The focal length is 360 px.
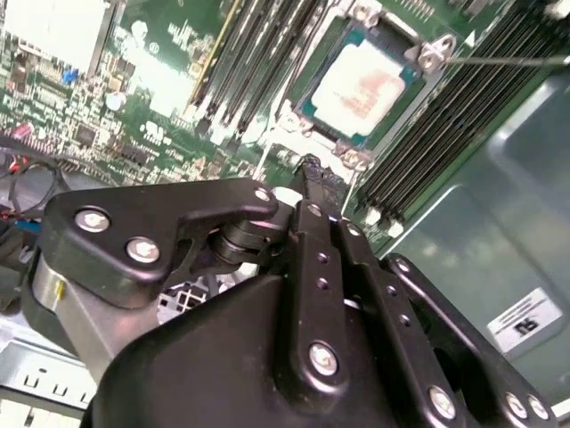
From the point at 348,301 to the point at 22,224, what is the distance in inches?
9.19

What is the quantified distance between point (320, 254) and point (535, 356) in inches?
4.65

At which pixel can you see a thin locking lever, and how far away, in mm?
[504, 60], 196 mm

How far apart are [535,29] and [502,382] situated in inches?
7.52

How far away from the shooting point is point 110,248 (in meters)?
0.066

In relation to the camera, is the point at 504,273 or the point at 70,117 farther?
the point at 70,117

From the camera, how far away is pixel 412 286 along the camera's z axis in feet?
0.357

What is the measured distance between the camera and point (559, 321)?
0.143 meters

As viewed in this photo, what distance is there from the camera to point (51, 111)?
0.218m

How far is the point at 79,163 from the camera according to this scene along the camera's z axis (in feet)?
0.778

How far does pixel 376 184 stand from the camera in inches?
9.40

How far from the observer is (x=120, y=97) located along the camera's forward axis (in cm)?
21.1

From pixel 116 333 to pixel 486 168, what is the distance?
22.5 centimetres

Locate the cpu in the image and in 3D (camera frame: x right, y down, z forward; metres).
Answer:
(362, 87), at (0.045, -0.071, 0.200)

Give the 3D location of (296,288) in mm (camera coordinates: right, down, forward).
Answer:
(3, 17, 77)

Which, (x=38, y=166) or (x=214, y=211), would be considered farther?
(x=38, y=166)

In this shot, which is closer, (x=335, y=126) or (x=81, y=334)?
(x=81, y=334)

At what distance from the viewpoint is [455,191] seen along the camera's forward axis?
23.3cm

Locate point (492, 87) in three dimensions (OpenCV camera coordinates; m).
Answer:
(0.123, -0.073, 0.205)
